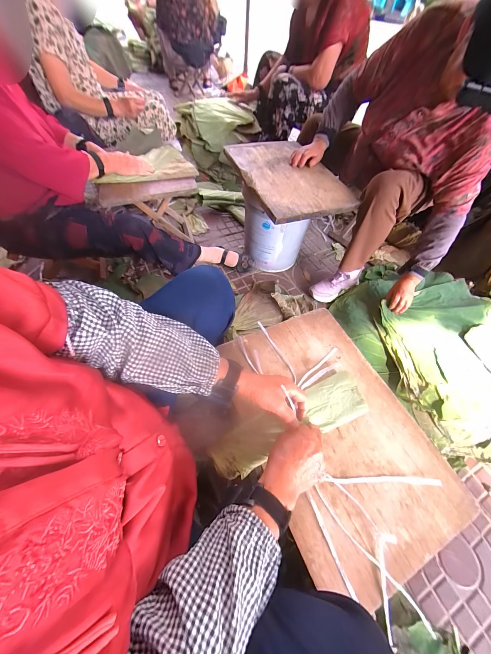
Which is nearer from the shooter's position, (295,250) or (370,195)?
(370,195)

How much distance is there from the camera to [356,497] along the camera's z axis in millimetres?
418

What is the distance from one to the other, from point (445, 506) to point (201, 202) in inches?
58.27

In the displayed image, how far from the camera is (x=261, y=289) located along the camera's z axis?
3.343ft

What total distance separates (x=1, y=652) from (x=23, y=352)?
161 mm

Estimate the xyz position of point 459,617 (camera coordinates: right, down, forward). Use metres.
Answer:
(0.470, 0.638, 0.520)

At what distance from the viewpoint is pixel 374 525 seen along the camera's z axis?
0.392 meters

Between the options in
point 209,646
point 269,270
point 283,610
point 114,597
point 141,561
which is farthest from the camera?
point 269,270

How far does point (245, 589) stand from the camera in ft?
0.763

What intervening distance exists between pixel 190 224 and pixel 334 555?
131.8 centimetres

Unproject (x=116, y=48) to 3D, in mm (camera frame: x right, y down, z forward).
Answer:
(-812, -1754, 1492)

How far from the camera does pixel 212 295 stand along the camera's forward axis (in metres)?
0.446

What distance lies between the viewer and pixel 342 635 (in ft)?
0.811

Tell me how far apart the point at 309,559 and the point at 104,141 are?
1623 millimetres

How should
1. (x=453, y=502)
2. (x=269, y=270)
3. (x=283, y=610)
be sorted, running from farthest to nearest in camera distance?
(x=269, y=270) > (x=453, y=502) > (x=283, y=610)

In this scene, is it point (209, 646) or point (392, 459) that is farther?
point (392, 459)

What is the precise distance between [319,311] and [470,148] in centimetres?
58.2

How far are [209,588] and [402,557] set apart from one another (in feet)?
1.124

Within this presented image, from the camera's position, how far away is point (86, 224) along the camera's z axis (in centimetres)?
73.8

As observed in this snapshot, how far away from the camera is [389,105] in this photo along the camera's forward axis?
2.308 ft

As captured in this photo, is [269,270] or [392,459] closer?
[392,459]

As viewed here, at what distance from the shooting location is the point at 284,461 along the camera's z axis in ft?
1.126

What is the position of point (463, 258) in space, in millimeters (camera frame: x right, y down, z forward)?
(902, -283, 981)
